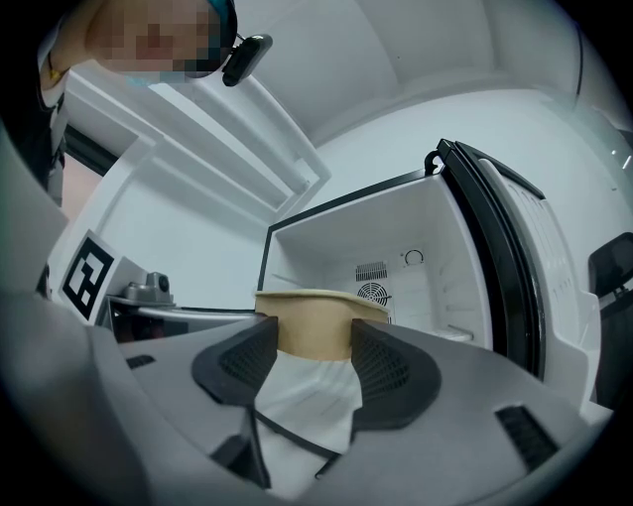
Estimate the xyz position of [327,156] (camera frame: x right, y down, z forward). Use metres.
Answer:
(0.092, -0.780, 1.077)

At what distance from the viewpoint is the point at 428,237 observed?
321mm

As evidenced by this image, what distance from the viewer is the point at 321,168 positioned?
2.899 feet

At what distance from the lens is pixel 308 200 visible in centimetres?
98.4

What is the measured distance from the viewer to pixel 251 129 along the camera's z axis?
2.104 ft

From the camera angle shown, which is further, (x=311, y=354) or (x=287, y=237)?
(x=287, y=237)

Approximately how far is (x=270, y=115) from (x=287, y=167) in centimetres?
34.0

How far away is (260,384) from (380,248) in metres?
0.411

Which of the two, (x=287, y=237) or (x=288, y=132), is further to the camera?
(x=288, y=132)

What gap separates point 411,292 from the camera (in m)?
0.332

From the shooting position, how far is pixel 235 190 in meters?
0.911

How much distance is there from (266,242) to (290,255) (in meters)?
0.073

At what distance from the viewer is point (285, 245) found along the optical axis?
1.301ft

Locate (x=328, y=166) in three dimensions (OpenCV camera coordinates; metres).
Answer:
(0.091, -0.641, 1.007)

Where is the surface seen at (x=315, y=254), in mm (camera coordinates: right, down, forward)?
(-5, 5, 469)

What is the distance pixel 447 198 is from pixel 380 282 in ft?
0.879

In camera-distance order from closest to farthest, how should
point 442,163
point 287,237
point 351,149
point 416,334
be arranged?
point 416,334
point 442,163
point 287,237
point 351,149

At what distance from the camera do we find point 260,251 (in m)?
0.994

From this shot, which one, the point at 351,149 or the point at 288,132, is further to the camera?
the point at 351,149

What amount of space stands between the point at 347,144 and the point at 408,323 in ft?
3.991

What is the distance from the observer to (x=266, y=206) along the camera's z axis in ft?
3.655

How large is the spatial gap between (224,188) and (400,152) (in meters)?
1.096

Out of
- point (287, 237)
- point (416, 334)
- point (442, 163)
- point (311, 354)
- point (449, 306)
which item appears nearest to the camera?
point (416, 334)
